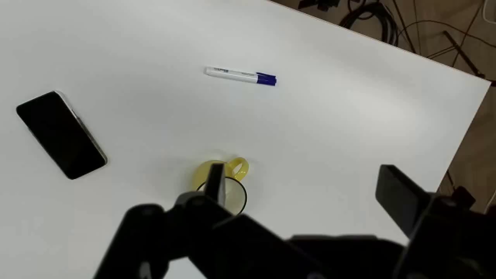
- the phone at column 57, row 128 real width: 7.7 cm
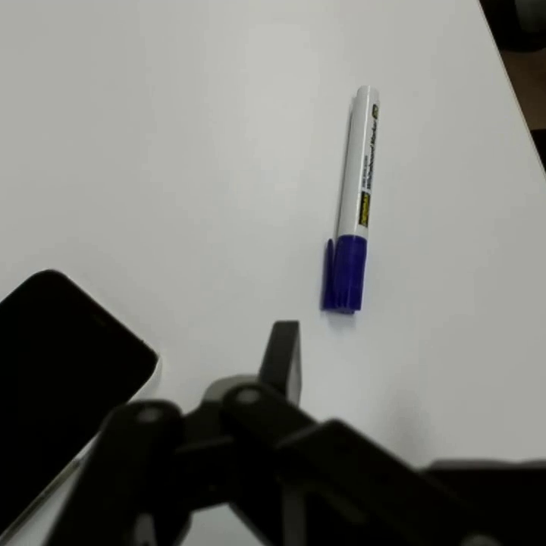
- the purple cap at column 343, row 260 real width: 2.0 cm
